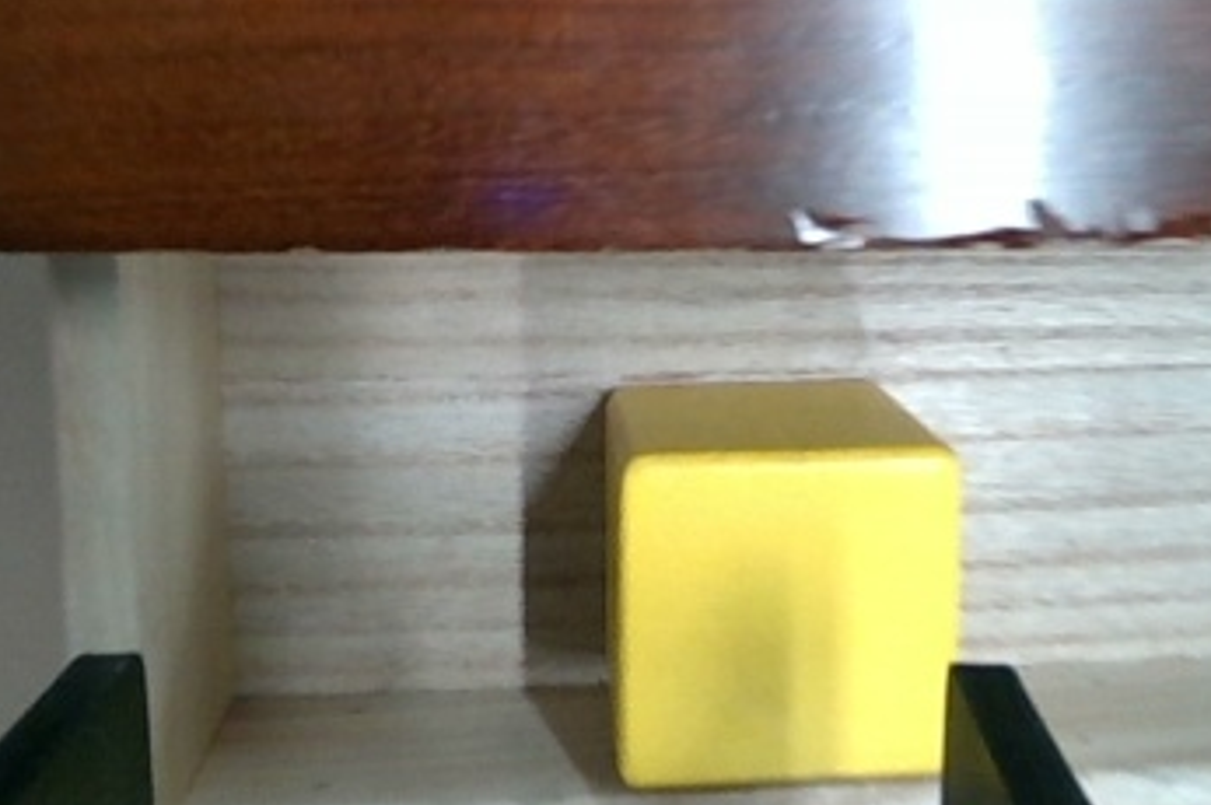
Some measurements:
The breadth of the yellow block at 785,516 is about 5.0cm.
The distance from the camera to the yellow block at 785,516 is 19.4cm.
